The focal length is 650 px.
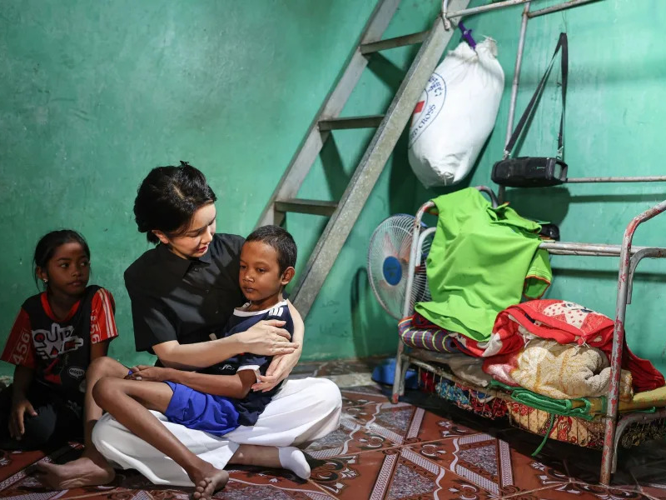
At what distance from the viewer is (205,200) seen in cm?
209

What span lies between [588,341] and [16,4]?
2790 mm

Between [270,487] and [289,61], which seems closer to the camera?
[270,487]

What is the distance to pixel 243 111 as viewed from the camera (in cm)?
352

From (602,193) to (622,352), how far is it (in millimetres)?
1006

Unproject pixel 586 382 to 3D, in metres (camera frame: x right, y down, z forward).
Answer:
(0.88, 0.46, 2.30)

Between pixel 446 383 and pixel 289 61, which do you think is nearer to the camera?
pixel 446 383

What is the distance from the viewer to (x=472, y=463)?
244cm

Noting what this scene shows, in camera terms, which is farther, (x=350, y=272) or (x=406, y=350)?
(x=350, y=272)

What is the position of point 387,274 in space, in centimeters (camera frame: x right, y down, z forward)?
(29, 13, 351)

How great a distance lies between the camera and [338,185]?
3.90 meters

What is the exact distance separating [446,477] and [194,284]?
1.11m

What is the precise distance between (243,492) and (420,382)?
4.49 feet

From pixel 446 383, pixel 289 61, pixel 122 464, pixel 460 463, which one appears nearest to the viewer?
pixel 122 464

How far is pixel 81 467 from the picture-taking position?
200cm

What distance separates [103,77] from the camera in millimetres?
3113

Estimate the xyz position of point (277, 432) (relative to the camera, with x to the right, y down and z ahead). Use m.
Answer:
(-0.19, 0.63, 2.23)

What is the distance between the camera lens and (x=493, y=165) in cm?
351

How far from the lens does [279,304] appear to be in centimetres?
218

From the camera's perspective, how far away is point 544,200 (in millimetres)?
3351

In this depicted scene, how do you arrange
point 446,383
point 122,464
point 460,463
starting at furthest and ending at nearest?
point 446,383, point 460,463, point 122,464

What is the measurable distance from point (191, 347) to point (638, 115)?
220cm

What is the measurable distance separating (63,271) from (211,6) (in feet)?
5.45
